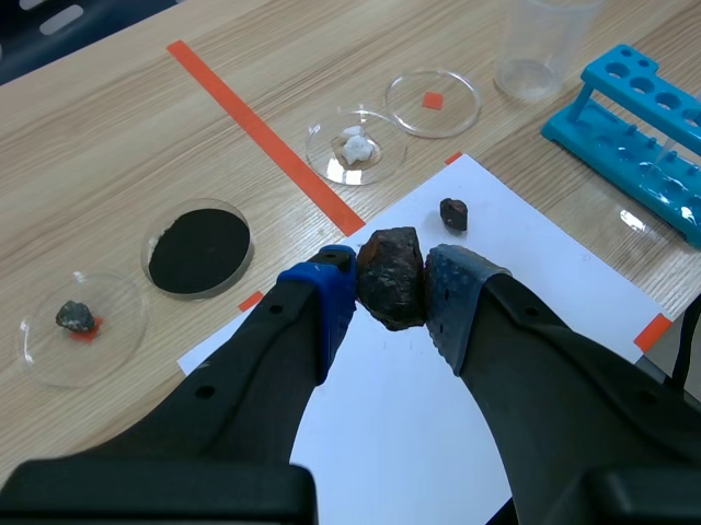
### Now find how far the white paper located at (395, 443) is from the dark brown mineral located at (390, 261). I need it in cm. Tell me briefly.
approx 18.5 centimeters

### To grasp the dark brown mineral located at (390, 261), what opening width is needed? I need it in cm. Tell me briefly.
Somewhere near 2.1 centimeters.

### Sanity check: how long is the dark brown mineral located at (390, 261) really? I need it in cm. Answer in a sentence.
I'd guess 3.3 centimeters.

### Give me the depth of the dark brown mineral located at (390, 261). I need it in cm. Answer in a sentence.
The depth is 13.4 centimeters.

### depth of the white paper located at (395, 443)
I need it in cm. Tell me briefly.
Approximately 27.8 centimeters.

